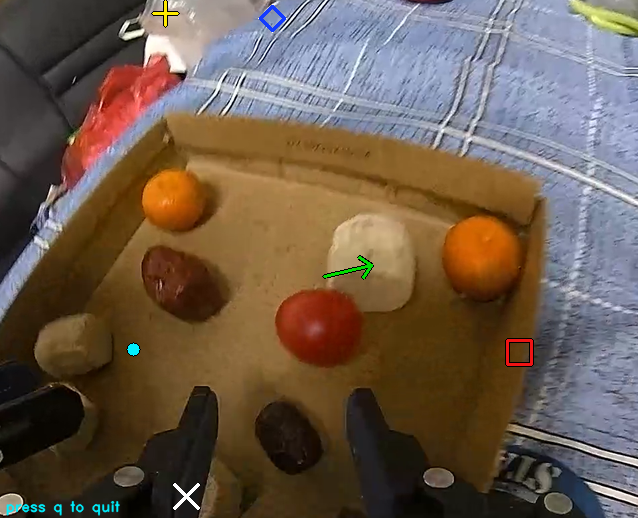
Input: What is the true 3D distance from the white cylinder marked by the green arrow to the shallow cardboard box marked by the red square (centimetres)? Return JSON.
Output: {"answer_cm": 6.0}
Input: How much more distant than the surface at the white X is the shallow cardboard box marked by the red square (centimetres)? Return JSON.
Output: {"answer_cm": 5.2}
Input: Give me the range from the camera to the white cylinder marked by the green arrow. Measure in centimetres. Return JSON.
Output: {"answer_cm": 14.7}
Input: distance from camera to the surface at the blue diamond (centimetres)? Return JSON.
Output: {"answer_cm": 31.5}
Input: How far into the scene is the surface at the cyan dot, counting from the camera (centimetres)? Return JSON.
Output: {"answer_cm": 17.4}
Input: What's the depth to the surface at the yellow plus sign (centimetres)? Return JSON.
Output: {"answer_cm": 55.1}
